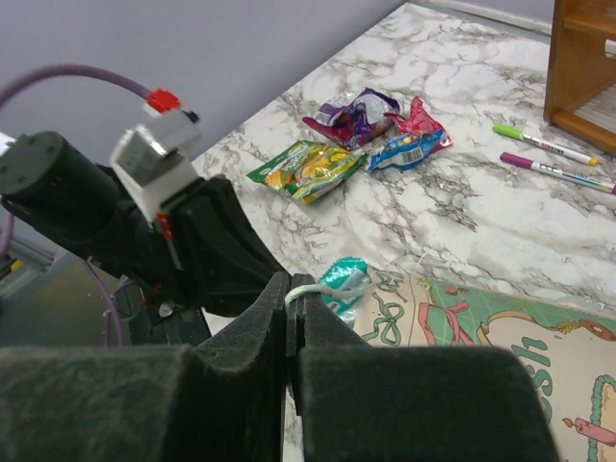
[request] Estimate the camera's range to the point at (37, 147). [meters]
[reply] Its depth is about 0.264 m.
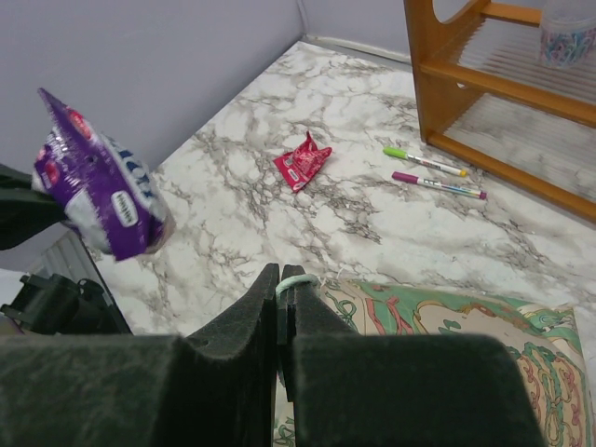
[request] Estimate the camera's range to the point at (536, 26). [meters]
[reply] Its depth is about 0.454 m.
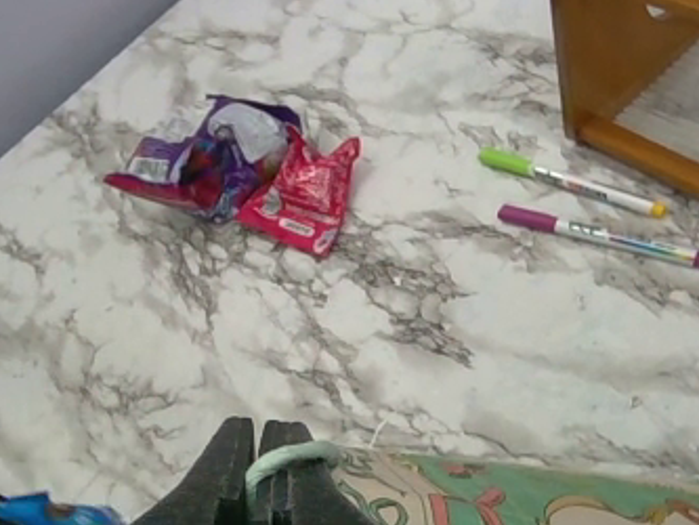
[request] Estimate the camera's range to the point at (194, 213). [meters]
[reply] Its depth is about 0.678 m.
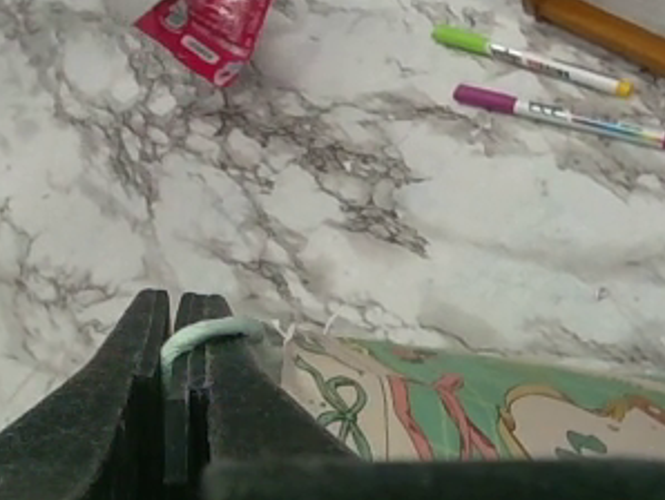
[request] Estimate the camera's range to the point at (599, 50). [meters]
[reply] Its depth is about 0.598 m.
